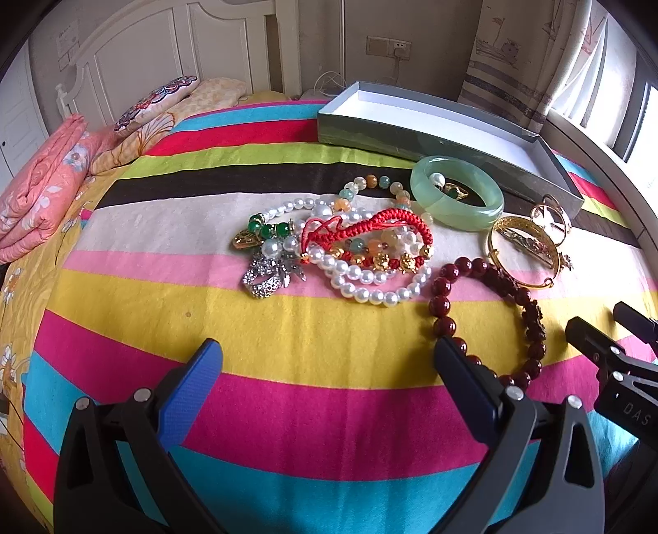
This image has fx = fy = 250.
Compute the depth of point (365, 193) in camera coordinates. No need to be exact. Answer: 7 in from the camera.
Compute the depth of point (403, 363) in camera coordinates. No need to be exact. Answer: 4 in from the camera.
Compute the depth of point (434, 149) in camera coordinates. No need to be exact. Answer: 8 in from the camera.
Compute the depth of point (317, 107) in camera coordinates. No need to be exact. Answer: 12 in from the camera.
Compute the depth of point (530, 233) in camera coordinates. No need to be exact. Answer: 6 in from the camera.
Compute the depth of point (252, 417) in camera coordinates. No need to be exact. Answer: 4 in from the camera.
